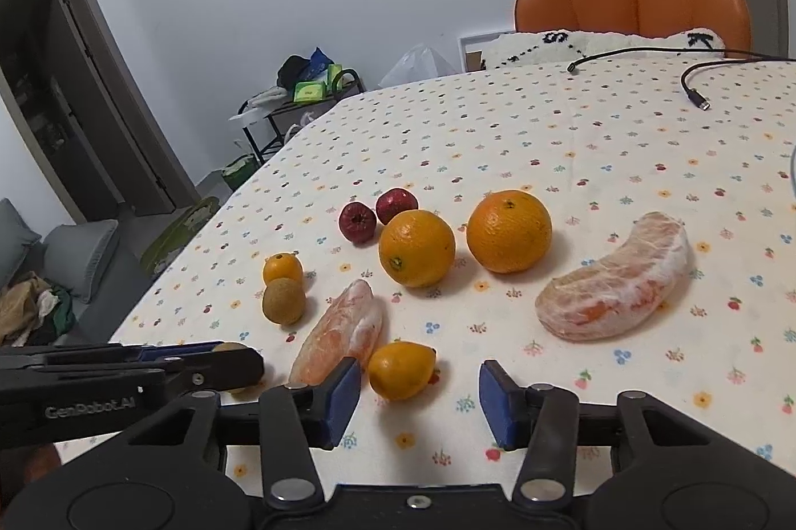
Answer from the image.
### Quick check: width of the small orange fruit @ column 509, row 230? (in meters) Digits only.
0.042

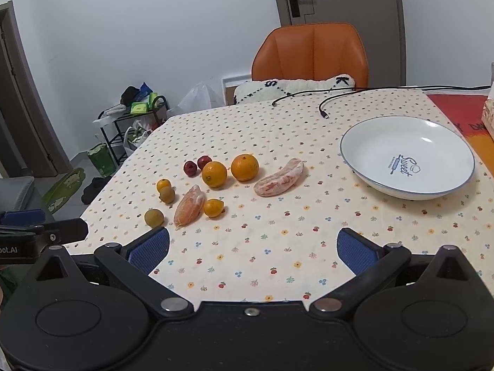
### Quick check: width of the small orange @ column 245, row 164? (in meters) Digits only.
0.042

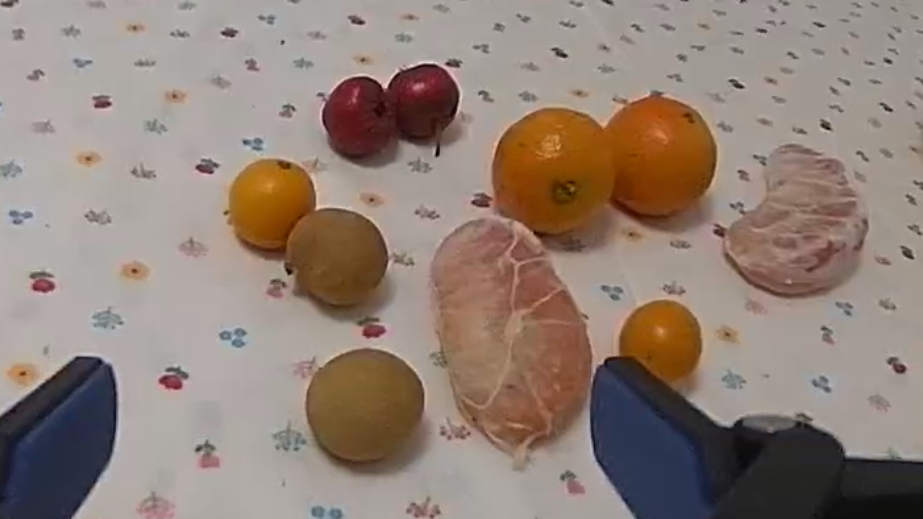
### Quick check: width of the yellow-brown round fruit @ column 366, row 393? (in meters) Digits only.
0.027

